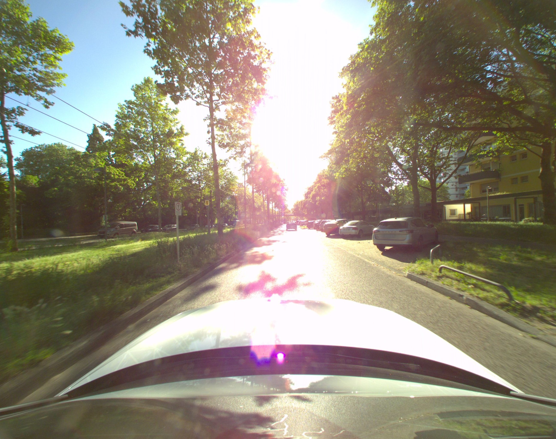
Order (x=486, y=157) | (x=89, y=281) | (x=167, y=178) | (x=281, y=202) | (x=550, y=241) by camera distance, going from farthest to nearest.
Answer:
(x=281, y=202), (x=167, y=178), (x=486, y=157), (x=550, y=241), (x=89, y=281)

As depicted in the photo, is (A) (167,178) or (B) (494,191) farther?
(A) (167,178)

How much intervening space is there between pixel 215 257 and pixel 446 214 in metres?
40.1

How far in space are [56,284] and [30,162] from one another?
2943 inches

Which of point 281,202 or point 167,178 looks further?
point 281,202

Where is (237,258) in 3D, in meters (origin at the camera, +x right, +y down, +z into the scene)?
(-1.89, 1.67, 8.83)

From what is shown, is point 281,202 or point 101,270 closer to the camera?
point 101,270

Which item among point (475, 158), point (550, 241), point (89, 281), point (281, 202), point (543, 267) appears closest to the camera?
point (89, 281)

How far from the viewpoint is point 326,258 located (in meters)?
8.35

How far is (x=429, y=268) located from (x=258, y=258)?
5.84 meters

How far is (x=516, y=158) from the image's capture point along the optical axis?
25722mm

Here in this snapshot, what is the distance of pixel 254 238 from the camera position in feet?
53.6

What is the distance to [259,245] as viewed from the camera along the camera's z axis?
1356cm

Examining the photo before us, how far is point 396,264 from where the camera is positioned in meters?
6.95

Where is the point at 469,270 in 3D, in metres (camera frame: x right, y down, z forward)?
(4.62, 1.26, 5.12)

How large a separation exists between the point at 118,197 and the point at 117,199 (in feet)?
2.35

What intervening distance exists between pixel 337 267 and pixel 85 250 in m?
14.8

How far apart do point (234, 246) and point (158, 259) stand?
399 centimetres

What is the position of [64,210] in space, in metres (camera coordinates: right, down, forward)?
(-32.67, -1.17, 31.32)

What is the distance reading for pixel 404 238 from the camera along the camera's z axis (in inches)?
335

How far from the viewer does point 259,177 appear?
32287 mm

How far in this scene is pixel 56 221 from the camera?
119ft

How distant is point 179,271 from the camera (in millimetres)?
5828
